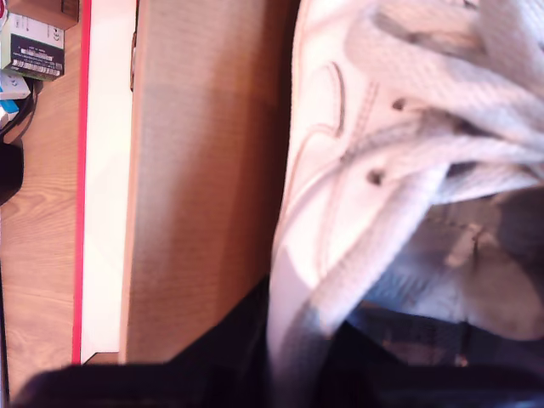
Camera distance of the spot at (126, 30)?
0.323 m.
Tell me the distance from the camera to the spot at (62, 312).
0.420 m.
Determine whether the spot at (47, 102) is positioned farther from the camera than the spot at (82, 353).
Yes.
